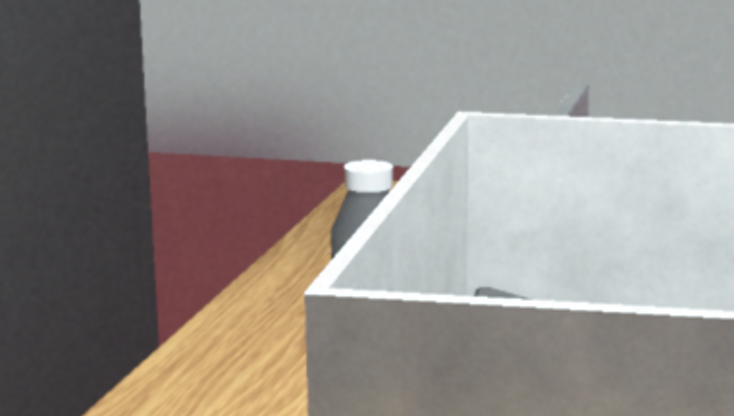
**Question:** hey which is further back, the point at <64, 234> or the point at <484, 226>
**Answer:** the point at <64, 234>

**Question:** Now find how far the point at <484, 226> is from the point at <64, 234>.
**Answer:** 54.1 cm

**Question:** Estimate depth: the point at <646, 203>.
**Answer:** 100.8 cm

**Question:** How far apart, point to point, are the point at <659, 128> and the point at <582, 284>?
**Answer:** 11.5 cm

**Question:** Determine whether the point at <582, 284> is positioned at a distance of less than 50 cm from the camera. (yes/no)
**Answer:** no

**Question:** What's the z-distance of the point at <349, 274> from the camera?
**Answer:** 71.6 cm

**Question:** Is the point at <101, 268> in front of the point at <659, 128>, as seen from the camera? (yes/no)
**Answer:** no

